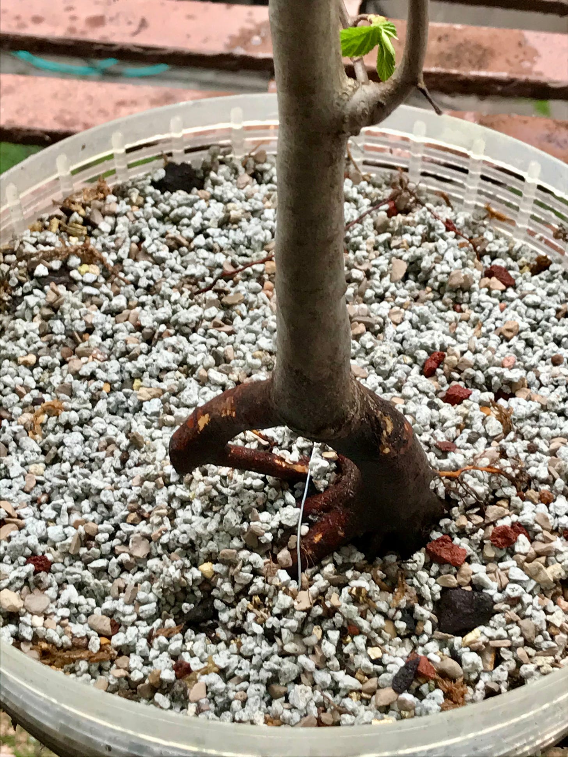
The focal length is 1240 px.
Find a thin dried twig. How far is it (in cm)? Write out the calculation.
Location: (476, 468)
Edges: (436, 471), (514, 477)
Size in the image = sqrt((514 - 436)**2 + (477 - 471)**2) = 78 px
True size ~ 3.3 cm
Distance = focal length * true size / size in the image = 1240 * 3.3 / 78 = 52.5 cm
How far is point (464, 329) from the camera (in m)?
0.58
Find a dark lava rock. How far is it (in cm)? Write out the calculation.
Location: (463, 611)
Edges: (438, 617), (492, 603)
Size in the image = sqrt((492 - 438)**2 + (617 - 603)**2) = 56 px
True size ~ 2.2 cm
Distance = focal length * true size / size in the image = 1240 * 2.2 / 56 = 48.7 cm
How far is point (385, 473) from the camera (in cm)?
48.2
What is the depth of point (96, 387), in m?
0.56
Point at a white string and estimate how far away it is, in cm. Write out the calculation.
Location: (299, 523)
Edges: (297, 590), (314, 444)
Size in the image = sqrt((314 - 297)**2 + (590 - 444)**2) = 147 px
True size ~ 5.9 cm
Distance = focal length * true size / size in the image = 1240 * 5.9 / 147 = 49.8 cm
